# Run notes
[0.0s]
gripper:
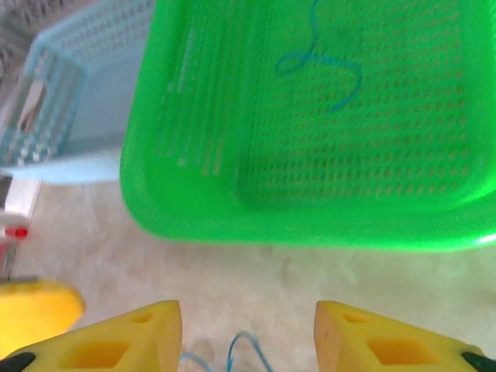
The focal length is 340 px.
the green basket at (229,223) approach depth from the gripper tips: 8.9 centimeters
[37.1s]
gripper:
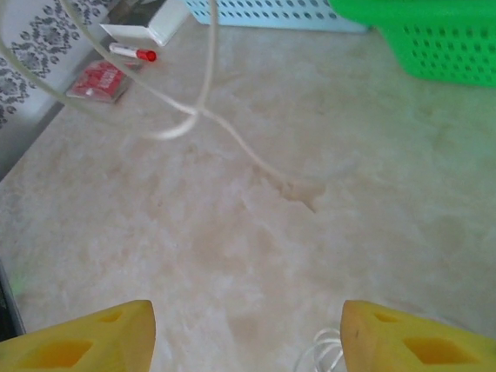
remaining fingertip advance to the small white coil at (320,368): 7.1 centimeters
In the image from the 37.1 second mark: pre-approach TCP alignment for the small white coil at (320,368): 4.5 centimeters to the right; 11.7 centimeters down
